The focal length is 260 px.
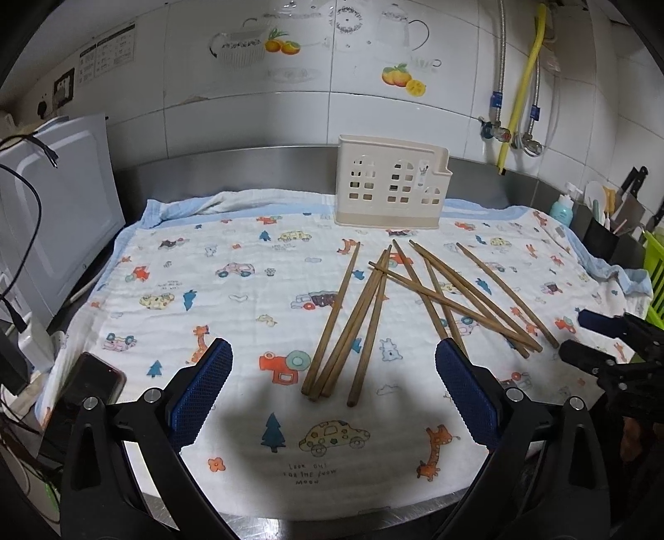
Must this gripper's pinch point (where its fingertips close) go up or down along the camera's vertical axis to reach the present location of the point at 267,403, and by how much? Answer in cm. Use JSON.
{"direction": "down", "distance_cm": 7.2}

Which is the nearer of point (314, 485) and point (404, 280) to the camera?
point (314, 485)

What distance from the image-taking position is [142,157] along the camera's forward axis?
385 mm

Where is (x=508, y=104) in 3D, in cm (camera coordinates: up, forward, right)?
(41.3, 43.2, 43.8)

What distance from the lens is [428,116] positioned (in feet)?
1.491

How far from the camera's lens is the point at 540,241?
1.462 feet

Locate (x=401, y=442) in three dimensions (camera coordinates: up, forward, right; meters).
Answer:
(-0.131, 0.156, 0.050)

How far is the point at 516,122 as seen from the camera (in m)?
0.446

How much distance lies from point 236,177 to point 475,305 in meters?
0.452

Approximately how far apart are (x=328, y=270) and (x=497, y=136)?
49.7 centimetres

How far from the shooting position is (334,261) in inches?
13.26

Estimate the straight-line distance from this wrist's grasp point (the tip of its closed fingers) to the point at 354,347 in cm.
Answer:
10.9

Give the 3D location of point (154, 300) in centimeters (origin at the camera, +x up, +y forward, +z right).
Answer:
(-3.8, 25.1, -21.8)

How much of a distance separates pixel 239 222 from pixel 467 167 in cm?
51.0

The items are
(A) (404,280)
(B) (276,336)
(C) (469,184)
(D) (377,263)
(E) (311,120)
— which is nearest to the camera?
(B) (276,336)

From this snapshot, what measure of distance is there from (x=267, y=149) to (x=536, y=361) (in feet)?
1.722

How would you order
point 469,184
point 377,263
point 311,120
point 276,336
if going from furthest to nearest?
1. point 469,184
2. point 311,120
3. point 377,263
4. point 276,336

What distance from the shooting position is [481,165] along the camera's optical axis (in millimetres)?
514

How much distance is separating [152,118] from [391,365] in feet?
1.907

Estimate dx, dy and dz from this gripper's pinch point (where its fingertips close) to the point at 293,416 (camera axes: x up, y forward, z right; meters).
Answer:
(-0.078, 0.040, -0.031)

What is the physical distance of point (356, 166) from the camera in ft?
1.187

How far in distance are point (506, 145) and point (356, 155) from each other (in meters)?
0.461

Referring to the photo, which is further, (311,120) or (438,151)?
(311,120)

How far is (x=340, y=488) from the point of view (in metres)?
0.126

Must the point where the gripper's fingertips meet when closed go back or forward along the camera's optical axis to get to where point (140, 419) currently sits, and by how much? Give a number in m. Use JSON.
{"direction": "back", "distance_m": 0.082}

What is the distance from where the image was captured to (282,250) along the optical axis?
1.152ft

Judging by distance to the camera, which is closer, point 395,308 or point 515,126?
point 395,308
